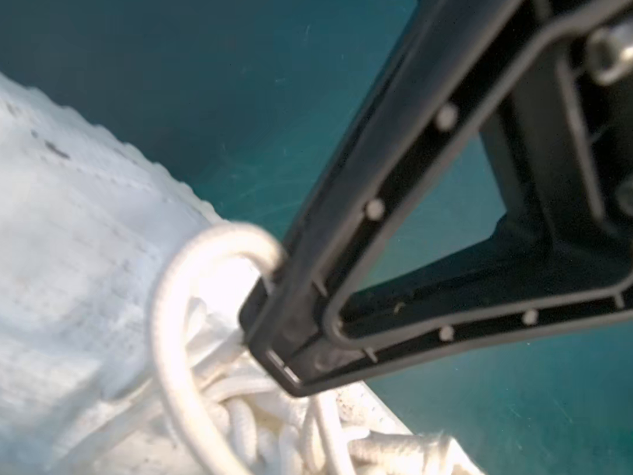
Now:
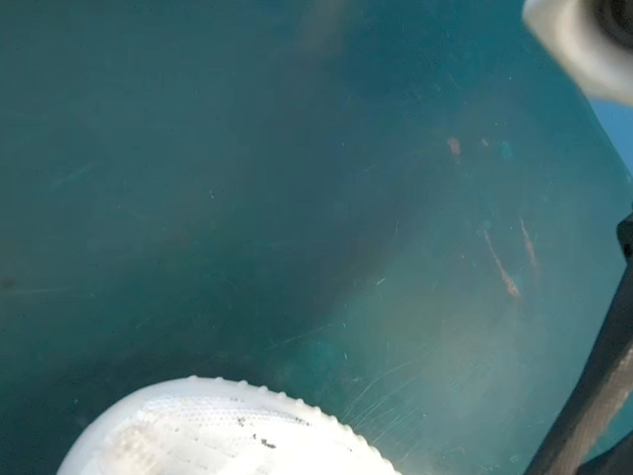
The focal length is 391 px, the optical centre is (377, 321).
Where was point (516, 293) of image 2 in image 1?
hidden
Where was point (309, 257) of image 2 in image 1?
[173, 12]
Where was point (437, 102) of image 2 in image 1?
out of view
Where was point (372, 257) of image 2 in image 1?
[266, 45]
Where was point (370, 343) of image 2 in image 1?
[256, 139]
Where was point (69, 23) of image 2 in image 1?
out of view
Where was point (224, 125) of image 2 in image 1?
out of view
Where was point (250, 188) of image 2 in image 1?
out of view
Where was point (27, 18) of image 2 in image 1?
out of view
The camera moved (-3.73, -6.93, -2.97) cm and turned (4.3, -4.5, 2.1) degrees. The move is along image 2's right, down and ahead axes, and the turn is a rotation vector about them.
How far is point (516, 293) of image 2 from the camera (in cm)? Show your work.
Same point in image 1: hidden, so can't triangulate
Depth by eye: about 29.1 cm
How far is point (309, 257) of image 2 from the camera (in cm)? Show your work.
Same point in image 1: (173, 12)
Lens distortion: small, but non-square pixels can throw off triangulation
Depth by eye: about 19.8 cm
